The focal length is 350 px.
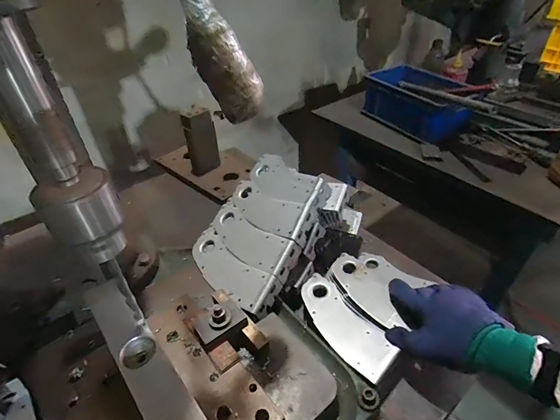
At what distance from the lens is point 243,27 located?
1329 mm

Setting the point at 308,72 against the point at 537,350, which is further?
the point at 308,72

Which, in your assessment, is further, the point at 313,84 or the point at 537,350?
the point at 313,84

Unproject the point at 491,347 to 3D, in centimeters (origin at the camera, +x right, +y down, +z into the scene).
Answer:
(24.1, 15.7, 39.3)

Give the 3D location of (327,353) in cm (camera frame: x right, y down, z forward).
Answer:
(6.5, 19.7, 47.4)

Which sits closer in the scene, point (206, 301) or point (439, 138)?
point (206, 301)

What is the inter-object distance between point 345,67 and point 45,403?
165.2 cm

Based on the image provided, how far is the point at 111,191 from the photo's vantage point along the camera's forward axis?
25.8 cm

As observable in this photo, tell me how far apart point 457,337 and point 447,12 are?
1.04 metres

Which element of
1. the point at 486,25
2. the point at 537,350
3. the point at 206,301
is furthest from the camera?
the point at 486,25

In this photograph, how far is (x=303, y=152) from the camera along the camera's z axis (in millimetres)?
1794

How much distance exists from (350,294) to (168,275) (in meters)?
0.29

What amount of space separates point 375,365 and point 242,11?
4.198ft

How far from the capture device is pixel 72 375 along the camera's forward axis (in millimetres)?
410

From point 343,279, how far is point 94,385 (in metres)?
0.37

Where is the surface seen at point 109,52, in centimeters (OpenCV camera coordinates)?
(-51.5, -47.5, 104.1)

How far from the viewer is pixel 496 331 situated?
0.40 metres

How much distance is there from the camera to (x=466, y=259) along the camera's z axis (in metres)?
1.47

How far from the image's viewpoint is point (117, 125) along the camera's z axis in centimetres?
116.4

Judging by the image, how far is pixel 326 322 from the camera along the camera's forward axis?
501mm

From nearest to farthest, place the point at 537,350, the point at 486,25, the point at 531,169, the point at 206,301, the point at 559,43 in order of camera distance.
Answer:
1. the point at 537,350
2. the point at 206,301
3. the point at 531,169
4. the point at 486,25
5. the point at 559,43

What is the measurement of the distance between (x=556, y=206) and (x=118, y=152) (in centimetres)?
127.5

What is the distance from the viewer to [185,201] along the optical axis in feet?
2.60
